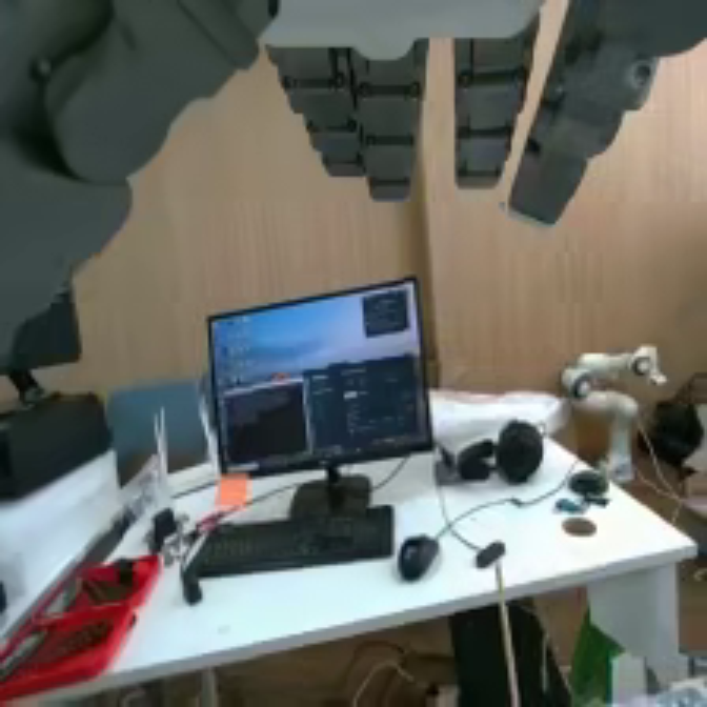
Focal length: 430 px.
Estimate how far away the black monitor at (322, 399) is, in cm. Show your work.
Physical span: about 53.1 cm
Opposite edges: (215, 409), (426, 390)
Span in the image = sqrt((426 - 215)^2 + (409 - 390)^2) = 212 px
Distance = focal length * physical span / span in the image = 430 * 53.1 / 212 = 107.7 cm
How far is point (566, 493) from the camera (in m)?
0.947
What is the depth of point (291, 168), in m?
2.714
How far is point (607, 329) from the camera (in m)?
2.699
